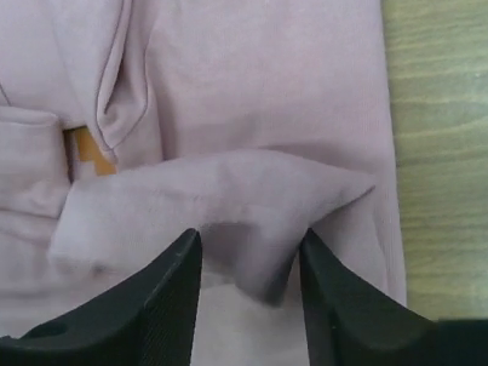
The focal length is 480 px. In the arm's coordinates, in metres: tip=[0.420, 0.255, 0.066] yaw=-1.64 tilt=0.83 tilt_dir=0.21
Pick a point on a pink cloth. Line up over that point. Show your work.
Pink cloth: pixel (193, 22)
Spot straight below the gripper: (263, 230)
Error right in the picture ≈ -0.036 m
Error up in the picture ≈ 0.079 m
Picture right, in the arm's axes = (cos(yaw), sin(yaw)) = (cos(-1.64), sin(-1.64)) = (-0.069, -0.998)
Picture up, in the arm's axes = (-sin(yaw), cos(yaw)) = (0.998, -0.069)
Move = error right × picture right + error up × picture up = -0.036 × (-0.069, -0.998) + 0.079 × (0.998, -0.069) = (0.081, 0.030) m
New position = tip + move = (0.420, 0.255) + (0.081, 0.030) = (0.501, 0.285) m
Length of the move = √(0.081² + 0.030²) = 0.086 m
Lined up to begin with (within 0.02 m)? 0.086 ≥ 0.02, so no
